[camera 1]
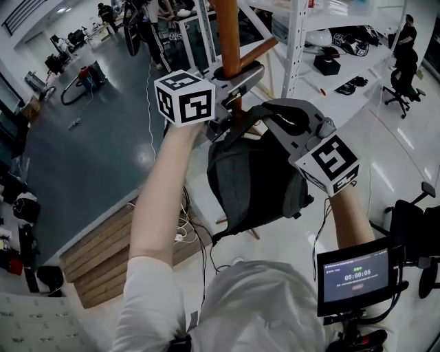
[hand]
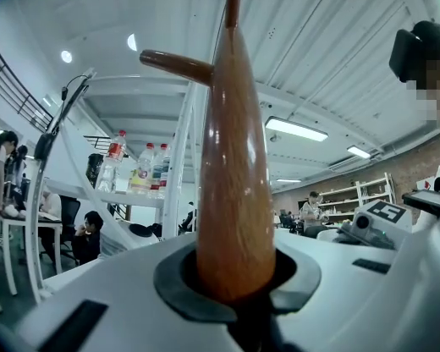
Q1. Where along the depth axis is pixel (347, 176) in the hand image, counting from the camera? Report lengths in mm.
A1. Approximately 3484 millimetres

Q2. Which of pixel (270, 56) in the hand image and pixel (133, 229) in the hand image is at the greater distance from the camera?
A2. Pixel (270, 56) in the hand image

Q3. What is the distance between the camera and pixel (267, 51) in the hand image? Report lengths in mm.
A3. Approximately 918 millimetres

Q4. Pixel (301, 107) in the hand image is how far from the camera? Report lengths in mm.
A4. Approximately 1348 millimetres

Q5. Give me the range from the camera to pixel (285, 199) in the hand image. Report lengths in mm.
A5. Approximately 5568 millimetres

